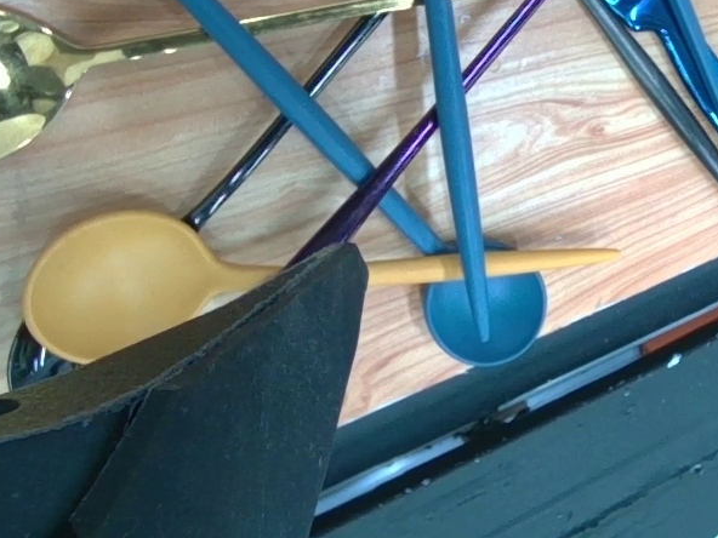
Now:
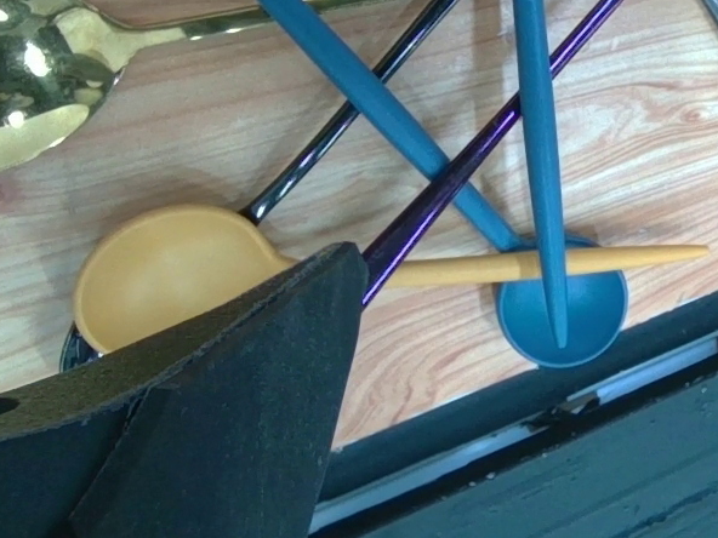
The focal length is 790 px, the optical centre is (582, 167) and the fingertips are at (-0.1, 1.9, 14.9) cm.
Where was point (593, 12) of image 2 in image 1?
[501, 32]
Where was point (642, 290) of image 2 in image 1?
[561, 295]
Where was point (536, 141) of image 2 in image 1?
[453, 148]
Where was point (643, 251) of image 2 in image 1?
[560, 254]
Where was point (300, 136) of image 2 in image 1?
[236, 149]
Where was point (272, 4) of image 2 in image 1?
[211, 25]
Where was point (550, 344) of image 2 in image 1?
[474, 340]
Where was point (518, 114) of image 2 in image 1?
[436, 125]
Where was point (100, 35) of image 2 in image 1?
[53, 54]
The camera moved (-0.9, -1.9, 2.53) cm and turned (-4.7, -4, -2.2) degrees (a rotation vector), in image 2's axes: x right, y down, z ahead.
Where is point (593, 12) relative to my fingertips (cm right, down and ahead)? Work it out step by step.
Match in image 1: (501, 32)
Lens distortion: small
Corrected for the turn = (501, 32) rotated by (4.7, 4, 2.2) degrees = (562, -37)
Disparity in y = -37 − 12 = -49 px
Pixels from centre = -37 − 167 = -204 px
Depth = (focal length × move down − pixels from centre × move ahead) / disparity = (790 × (-1.9) − (-204) × 2.53) / (-49) = (-1501 − (-516.12)) / (-49) = -984.88 / (-49) = 20.1 cm
Right of the camera = (x − centre x) × depth / focal length = (593 − 582) × 20.1 / 790 = 0.3 cm
Down from the camera = (y − centre y) × depth / focal length = (12 − 167) × 20.1 / 790 = -3.9 cm
From the fingertips = (right, down, depth) − fingertips = (0.3, -3.9, 20.1) − (-0.1, 1.9, 14.9) = (0.4, -5.8, 5.2) cm
Would the fingertips close on that exact spot? no
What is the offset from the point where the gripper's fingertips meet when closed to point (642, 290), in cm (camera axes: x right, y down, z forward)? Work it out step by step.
Match in image 1: (561, 295)
Lens distortion: small
Corrected for the turn = (561, 295) rotated by (4.7, 4, 2.2) degrees = (613, 229)
Disparity in y = 229 − 290 = -61 px
Pixels from centre = 229 − 167 = 62 px
Depth = (focal length × move down − pixels from centre × move ahead) / disparity = (790 × (-1.9) − 62 × 2.53) / (-61) = (-1501 − 156.86) / (-61) = -1657.86 / (-61) = 27.2 cm
Right of the camera = (x − centre x) × depth / focal length = (642 − 582) × 27.2 / 790 = 2.1 cm
Down from the camera = (y − centre y) × depth / focal length = (290 − 167) × 27.2 / 790 = 4.2 cm
From the fingertips = (right, down, depth) − fingertips = (2.1, 4.2, 27.2) − (-0.1, 1.9, 14.9) = (2.2, 2.3, 12.3) cm
Would the fingertips close on that exact spot? no
